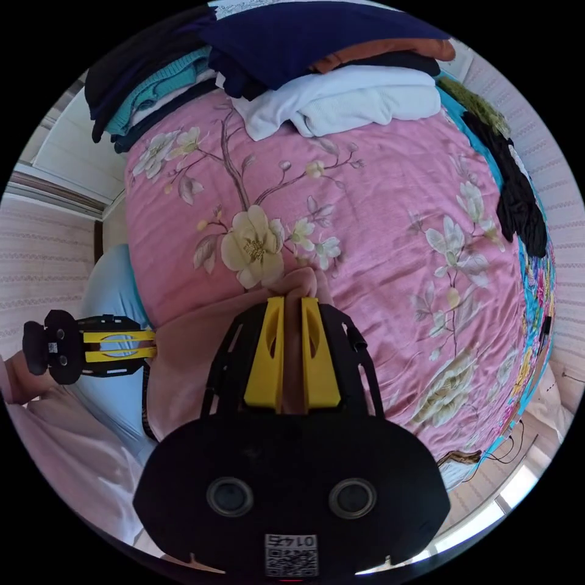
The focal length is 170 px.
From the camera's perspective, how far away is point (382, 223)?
7.42 inches

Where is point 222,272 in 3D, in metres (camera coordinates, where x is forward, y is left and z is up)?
(0.196, 0.087, 0.031)

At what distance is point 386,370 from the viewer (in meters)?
0.203

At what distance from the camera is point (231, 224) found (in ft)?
0.619

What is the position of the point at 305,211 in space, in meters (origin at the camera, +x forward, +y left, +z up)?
(0.183, -0.014, 0.100)

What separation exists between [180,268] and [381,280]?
0.264 meters

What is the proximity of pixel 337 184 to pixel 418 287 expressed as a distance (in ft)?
0.570

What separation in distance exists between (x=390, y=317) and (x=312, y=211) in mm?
163

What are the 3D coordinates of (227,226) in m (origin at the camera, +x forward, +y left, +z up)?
(0.189, 0.080, 0.088)

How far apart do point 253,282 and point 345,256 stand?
113mm

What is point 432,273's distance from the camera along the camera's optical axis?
196 mm

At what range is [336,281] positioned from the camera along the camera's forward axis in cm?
19.4

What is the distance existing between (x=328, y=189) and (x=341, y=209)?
3.1 centimetres

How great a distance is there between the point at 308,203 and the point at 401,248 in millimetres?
134

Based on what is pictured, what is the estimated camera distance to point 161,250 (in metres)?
0.199

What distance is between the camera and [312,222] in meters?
0.185

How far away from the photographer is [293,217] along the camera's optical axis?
7.24 inches

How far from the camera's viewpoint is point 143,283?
8.28 inches
